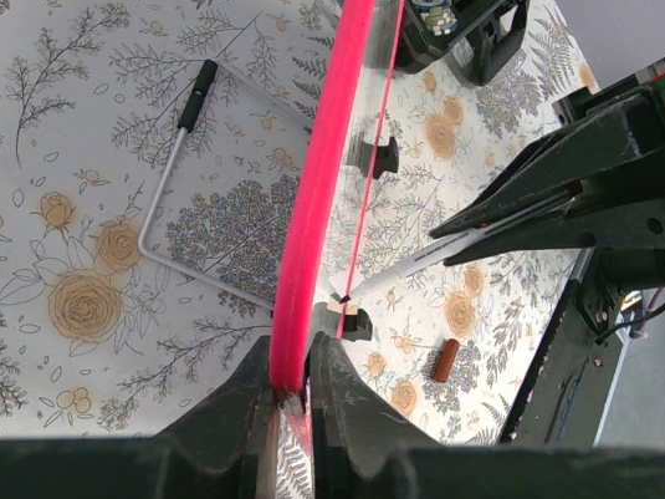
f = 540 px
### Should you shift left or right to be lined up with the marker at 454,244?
Right.

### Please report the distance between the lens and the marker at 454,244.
27.5 cm.

